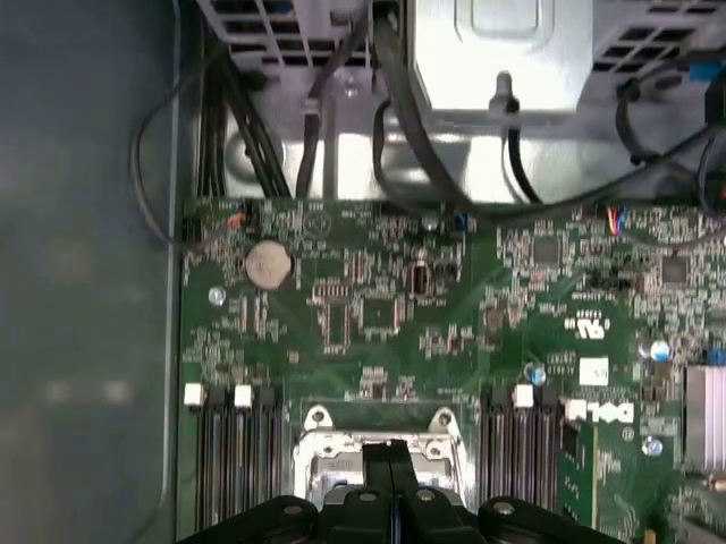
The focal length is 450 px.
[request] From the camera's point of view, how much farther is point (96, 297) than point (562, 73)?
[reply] ~0.9 inches
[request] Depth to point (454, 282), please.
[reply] ~7.9 inches
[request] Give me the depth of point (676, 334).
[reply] ~7.8 inches
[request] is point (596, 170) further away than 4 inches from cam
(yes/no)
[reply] yes
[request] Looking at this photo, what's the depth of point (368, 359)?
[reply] ~7.9 inches
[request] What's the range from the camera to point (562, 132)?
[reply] ~8.5 inches
